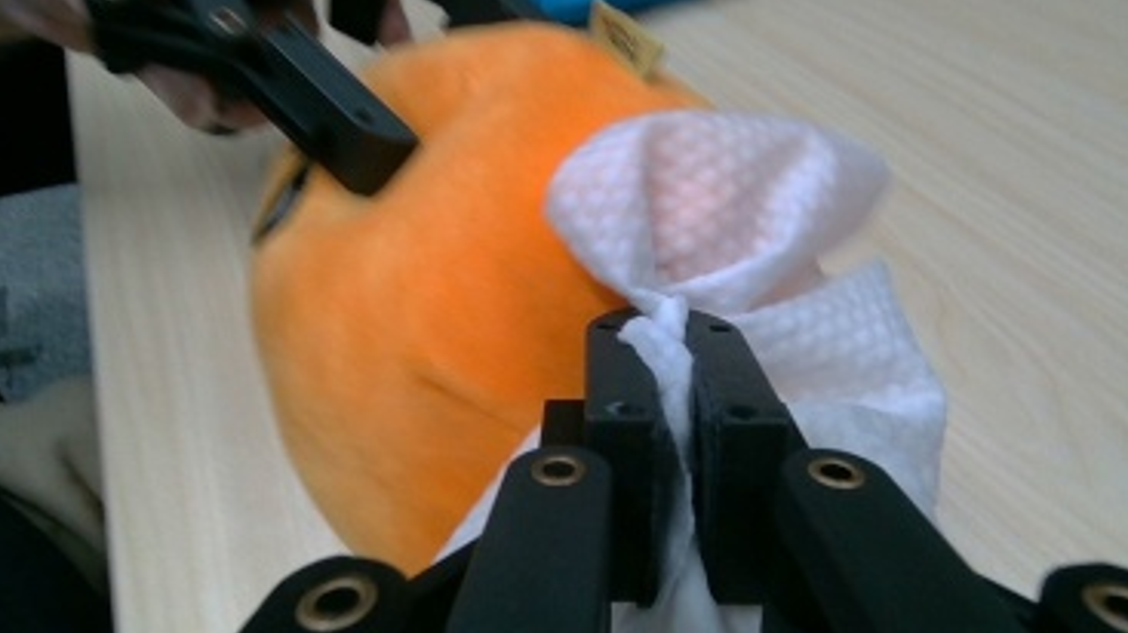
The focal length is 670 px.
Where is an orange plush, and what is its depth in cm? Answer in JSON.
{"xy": [428, 299], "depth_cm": 12.7}
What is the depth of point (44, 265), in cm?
124.4
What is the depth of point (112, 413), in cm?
21.0
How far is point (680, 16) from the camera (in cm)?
35.7
